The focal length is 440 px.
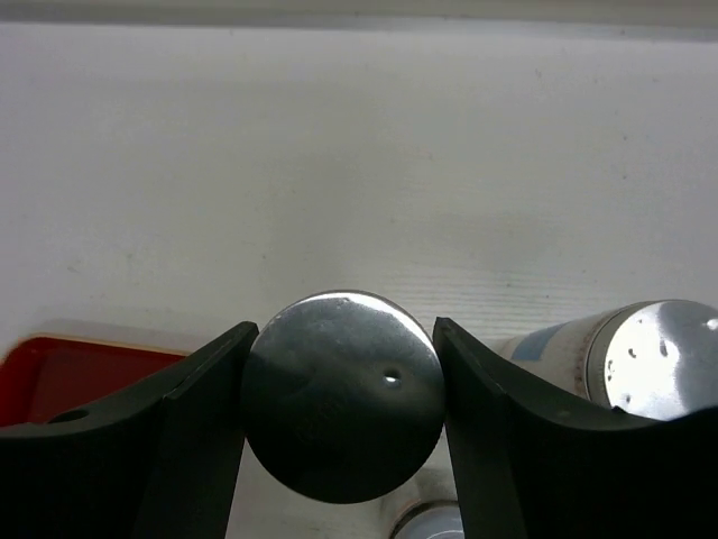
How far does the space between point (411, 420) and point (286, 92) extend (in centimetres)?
29.6

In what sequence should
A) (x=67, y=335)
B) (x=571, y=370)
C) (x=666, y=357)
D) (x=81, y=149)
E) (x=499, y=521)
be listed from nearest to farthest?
(x=499, y=521) → (x=666, y=357) → (x=571, y=370) → (x=67, y=335) → (x=81, y=149)

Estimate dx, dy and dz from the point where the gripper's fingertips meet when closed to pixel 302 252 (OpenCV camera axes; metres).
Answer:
(-0.036, -0.034, 0.160)

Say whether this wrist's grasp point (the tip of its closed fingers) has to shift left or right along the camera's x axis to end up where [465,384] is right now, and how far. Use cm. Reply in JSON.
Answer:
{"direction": "right", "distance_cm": 3.1}

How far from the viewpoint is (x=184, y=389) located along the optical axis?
0.289 feet

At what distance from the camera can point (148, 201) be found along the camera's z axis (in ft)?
1.053

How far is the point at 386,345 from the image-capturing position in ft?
0.363

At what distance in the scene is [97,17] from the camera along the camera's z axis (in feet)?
1.169

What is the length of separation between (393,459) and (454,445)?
2.3cm

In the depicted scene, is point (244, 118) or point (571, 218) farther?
point (244, 118)

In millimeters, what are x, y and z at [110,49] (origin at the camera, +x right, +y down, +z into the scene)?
(-201, -179, 350)

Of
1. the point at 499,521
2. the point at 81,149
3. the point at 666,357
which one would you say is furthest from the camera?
the point at 81,149

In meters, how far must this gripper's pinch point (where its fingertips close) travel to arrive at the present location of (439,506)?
0.110

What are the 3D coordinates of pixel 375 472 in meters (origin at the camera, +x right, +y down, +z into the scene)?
(0.003, 0.048, 0.107)

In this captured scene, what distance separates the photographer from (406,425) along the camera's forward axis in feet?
0.355

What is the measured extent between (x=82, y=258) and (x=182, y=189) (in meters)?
0.086

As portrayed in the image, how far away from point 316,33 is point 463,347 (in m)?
0.319

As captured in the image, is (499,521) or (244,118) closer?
(499,521)

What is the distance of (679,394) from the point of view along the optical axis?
0.141 metres

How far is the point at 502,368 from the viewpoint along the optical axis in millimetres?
98

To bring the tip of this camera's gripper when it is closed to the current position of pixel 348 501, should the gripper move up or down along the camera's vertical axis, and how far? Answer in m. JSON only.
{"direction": "down", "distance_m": 0.037}

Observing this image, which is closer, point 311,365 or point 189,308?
point 311,365

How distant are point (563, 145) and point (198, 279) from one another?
280 mm

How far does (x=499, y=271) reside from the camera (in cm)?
30.3

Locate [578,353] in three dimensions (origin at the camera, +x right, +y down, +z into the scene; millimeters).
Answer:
(81, 30, 164)

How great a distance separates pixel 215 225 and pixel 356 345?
235 mm

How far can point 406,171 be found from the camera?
0.320 metres
